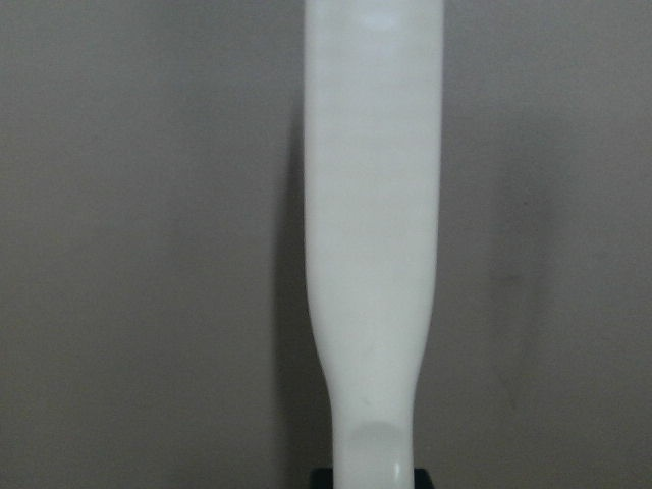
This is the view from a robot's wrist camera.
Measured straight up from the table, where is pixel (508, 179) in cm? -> 0.0cm
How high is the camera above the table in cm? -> 26.1cm
